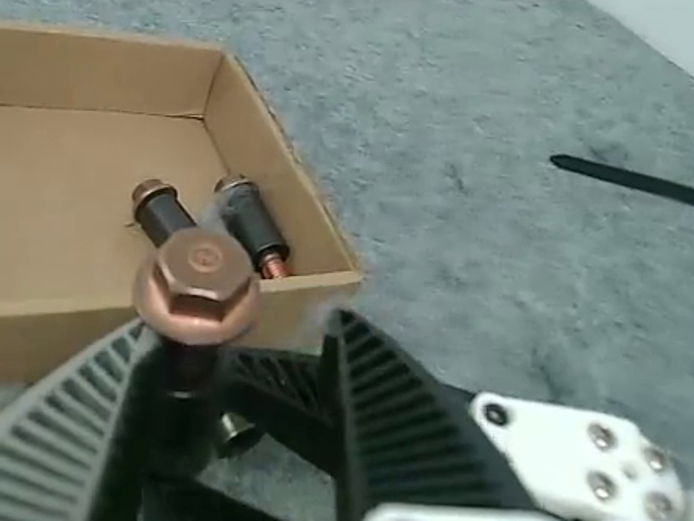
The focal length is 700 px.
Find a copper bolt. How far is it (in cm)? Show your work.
Pixel: (197, 284)
Opposite edges: (134, 287), (256, 287)
Apparent span = 256 - 134 = 122 px
True span ~ 2.1 cm
Distance = focal length * true span / apparent span = 700 * 2.1 / 122 = 12.0 cm
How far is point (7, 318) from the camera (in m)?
0.208
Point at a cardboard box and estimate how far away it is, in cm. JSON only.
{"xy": [19, 131], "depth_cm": 33.1}
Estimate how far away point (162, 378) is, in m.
0.121
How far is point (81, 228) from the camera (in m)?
0.297
